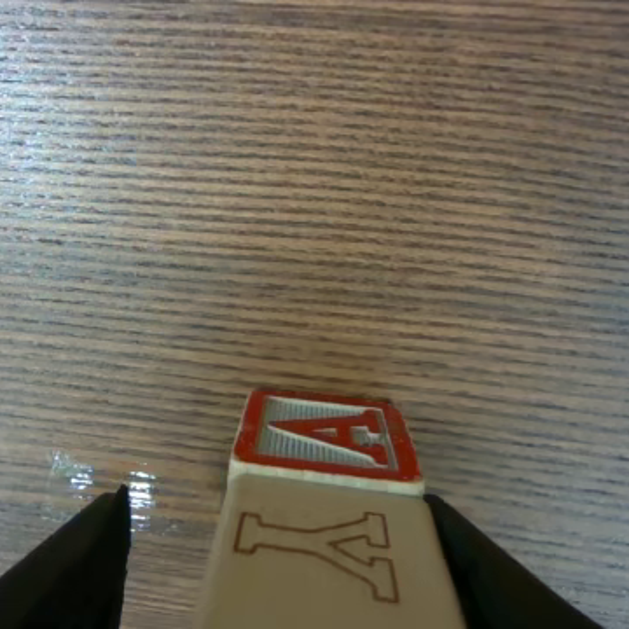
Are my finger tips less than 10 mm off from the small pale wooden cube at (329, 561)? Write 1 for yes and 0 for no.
0

